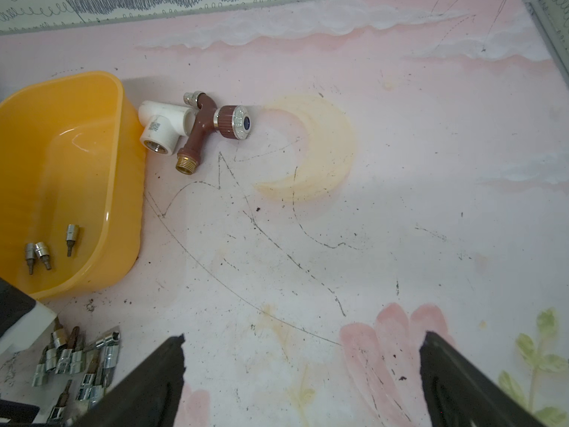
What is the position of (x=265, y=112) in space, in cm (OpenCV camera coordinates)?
(-2.4, -12.9, 34.0)

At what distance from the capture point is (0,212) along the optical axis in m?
0.300

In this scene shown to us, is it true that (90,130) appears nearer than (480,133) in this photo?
No

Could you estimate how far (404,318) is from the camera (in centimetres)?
23.7

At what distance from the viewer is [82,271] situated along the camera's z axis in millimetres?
226

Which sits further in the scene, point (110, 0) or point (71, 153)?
point (110, 0)

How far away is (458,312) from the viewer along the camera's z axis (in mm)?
232

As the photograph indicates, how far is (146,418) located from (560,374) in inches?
12.33

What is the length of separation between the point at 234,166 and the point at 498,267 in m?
0.305

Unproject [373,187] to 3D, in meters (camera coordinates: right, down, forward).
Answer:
(0.103, -0.028, 0.284)

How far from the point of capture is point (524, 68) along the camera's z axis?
0.306 metres

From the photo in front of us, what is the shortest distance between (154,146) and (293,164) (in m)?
0.175

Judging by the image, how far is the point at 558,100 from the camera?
0.934 feet

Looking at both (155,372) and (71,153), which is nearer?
(155,372)

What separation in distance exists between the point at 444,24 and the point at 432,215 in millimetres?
287

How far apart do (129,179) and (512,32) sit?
0.532m

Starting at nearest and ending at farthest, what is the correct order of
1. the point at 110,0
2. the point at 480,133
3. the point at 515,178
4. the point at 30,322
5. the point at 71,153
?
the point at 30,322, the point at 515,178, the point at 480,133, the point at 71,153, the point at 110,0

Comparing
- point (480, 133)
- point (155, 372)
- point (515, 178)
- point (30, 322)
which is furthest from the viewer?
point (480, 133)

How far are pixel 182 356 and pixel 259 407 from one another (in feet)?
0.566

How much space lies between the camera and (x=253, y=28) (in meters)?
0.399

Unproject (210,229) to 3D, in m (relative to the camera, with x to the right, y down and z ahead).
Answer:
(-0.084, 0.017, 0.295)

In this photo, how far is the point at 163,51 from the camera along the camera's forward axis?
0.408 m

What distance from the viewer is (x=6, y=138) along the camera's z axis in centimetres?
31.6
